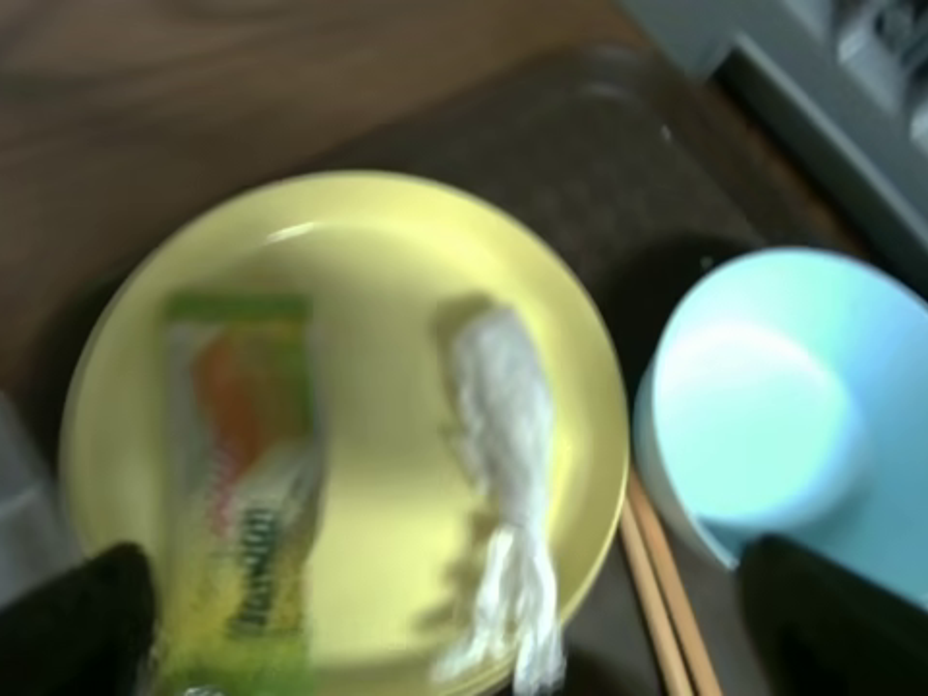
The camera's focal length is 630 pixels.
Moving forward 20 cm along where it's aimed, does the hand stay short of the yellow plate at pixel column 387, row 242? Answer: No
If I want the fingers aimed exactly at the yellow plate at pixel column 387, row 242, how do I shift them without going forward, in centimeters? Roughly is fine. Answer: Left 2 cm / up 0 cm
Is the gripper going to be short of the green-yellow-orange snack wrapper at pixel column 246, row 443 even after moving 20 cm in the direction it points? Answer: No
The white bowl at pixel column 820, row 437 closer than 10 cm to the fingertips? Answer: No
Is the green-yellow-orange snack wrapper at pixel column 246, row 443 right of the gripper or left of it? Answer: Left
